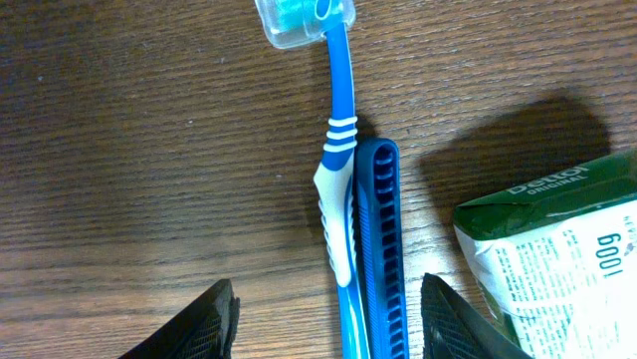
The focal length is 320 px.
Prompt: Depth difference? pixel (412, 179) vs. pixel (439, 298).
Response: 2.5 cm

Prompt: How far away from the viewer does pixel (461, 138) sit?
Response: 10.0 cm

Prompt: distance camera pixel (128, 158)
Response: 10.4 cm

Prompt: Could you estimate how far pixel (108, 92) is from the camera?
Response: 9.9 cm

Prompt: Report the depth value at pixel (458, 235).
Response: 9.8 cm

